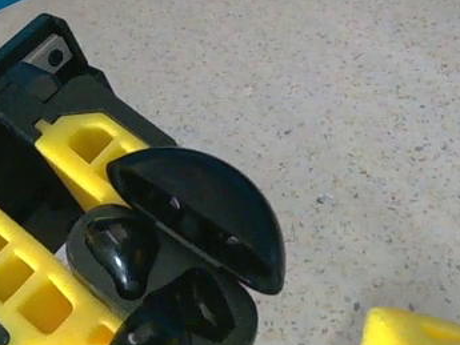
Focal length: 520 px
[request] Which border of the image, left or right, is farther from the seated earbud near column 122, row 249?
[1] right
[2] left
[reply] [1] right
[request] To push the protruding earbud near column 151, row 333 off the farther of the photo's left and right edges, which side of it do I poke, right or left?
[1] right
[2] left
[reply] [2] left
